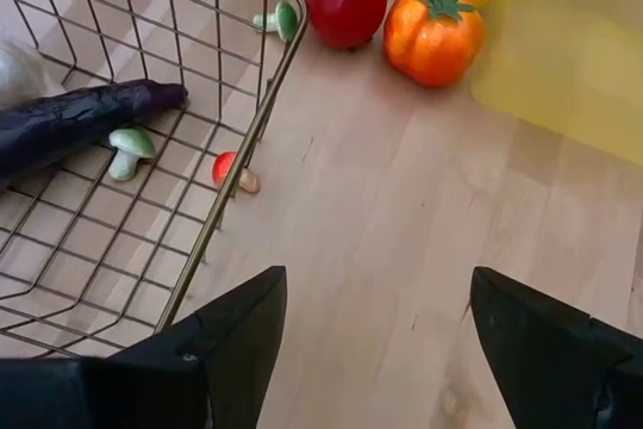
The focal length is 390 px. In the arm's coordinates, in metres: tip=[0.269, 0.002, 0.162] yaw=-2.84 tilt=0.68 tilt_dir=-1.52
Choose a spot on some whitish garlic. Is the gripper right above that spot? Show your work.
Whitish garlic: pixel (4, 66)
Going straight down, the gripper lands at: (313, 318)
Offset right in the picture ~ -0.203 m
Offset up in the picture ~ 0.150 m
Picture right, in the arm's axes = (cos(yaw), sin(yaw)) = (cos(-2.84), sin(-2.84)) = (-0.955, -0.297)
Picture up, in the arm's axes = (-sin(yaw), cos(yaw)) = (0.297, -0.955)
Move = offset right * picture right + offset up * picture up = -0.203 * (-0.955, -0.297) + 0.150 * (0.297, -0.955) = (0.238, -0.083) m
Target = tip + move = (0.269, 0.002) + (0.238, -0.083) = (0.507, -0.081) m
Length of the move = sqrt(0.238**2 + (-0.083)**2) = 0.252 m
Lined up (within 0.02 m)? 0.252 >= 0.02, so no
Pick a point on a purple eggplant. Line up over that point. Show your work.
Purple eggplant: pixel (57, 125)
Going straight down, the gripper lands at: (313, 318)
Offset right in the picture ~ -0.169 m
Offset up in the picture ~ 0.114 m
Picture right, in the arm's axes = (cos(yaw), sin(yaw)) = (cos(-2.84), sin(-2.84)) = (-0.955, -0.297)
Picture up, in the arm's axes = (-sin(yaw), cos(yaw)) = (0.297, -0.955)
Move = offset right * picture right + offset up * picture up = -0.169 * (-0.955, -0.297) + 0.114 * (0.297, -0.955) = (0.195, -0.059) m
Target = tip + move = (0.269, 0.002) + (0.195, -0.059) = (0.464, -0.057) m
Length of the move = sqrt(0.195**2 + (-0.059)**2) = 0.204 m
Lined up before the move (within 0.02 m)? 0.204 >= 0.02, so no
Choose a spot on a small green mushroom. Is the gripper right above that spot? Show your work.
Small green mushroom: pixel (131, 150)
Going straight down, the gripper lands at: (313, 318)
Offset right in the picture ~ -0.129 m
Offset up in the picture ~ 0.109 m
Picture right, in the arm's axes = (cos(yaw), sin(yaw)) = (cos(-2.84), sin(-2.84)) = (-0.955, -0.297)
Picture up, in the arm's axes = (-sin(yaw), cos(yaw)) = (0.297, -0.955)
Move = offset right * picture right + offset up * picture up = -0.129 * (-0.955, -0.297) + 0.109 * (0.297, -0.955) = (0.156, -0.066) m
Target = tip + move = (0.269, 0.002) + (0.156, -0.066) = (0.425, -0.064) m
Length of the move = sqrt(0.156**2 + (-0.066)**2) = 0.169 m
Lined up (within 0.02 m)? 0.169 >= 0.02, so no
